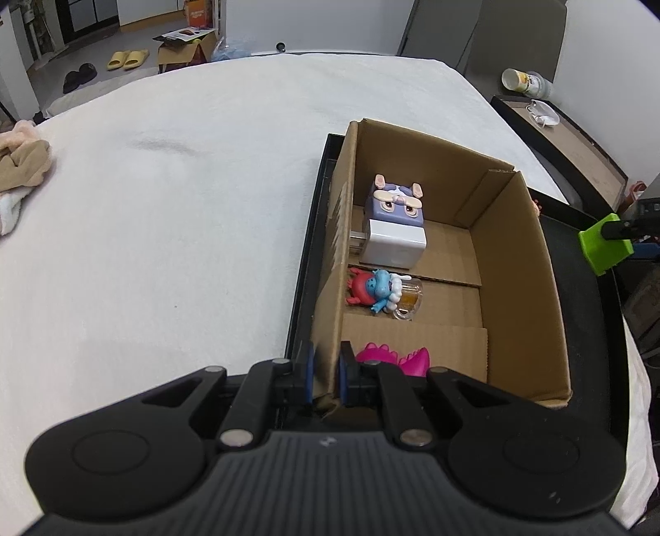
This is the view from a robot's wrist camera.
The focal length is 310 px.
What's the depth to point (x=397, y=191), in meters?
0.243 meters
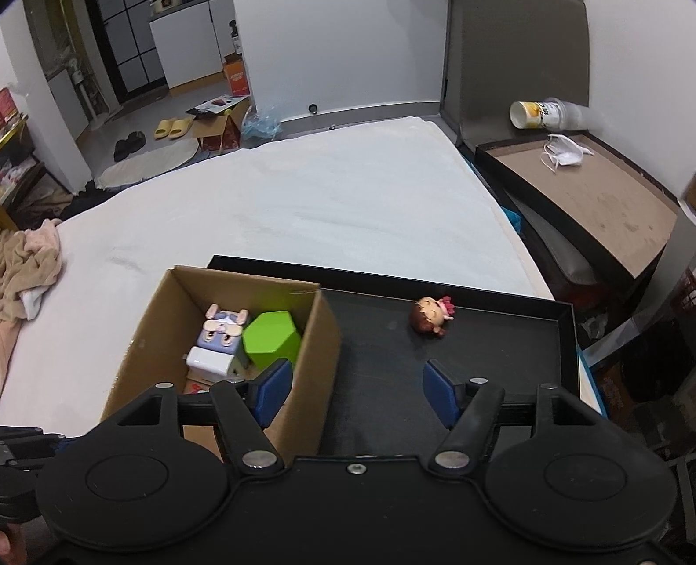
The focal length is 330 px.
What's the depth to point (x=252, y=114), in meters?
1.251 meters
